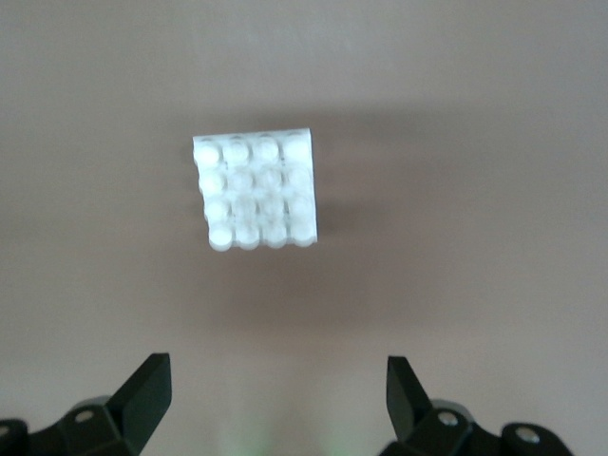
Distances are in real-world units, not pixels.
Q1. Measure how far the spot at pixel (579, 365) and the spot at pixel (36, 329) are from each other.
A1. As the crow flies, the spot at pixel (579, 365) to the spot at pixel (36, 329) is 0.769 meters.

Q2. How far does the spot at pixel (82, 151) lie from the point of view of this shot?
A2. The estimated depth of the spot at pixel (82, 151) from the camera is 0.411 meters.

Q3. Camera-wise, the spot at pixel (497, 237) or the spot at pixel (579, 365), which is closer?
A3. Looking at the spot at pixel (497, 237) and the spot at pixel (579, 365), what sits nearer the lens is the spot at pixel (497, 237).

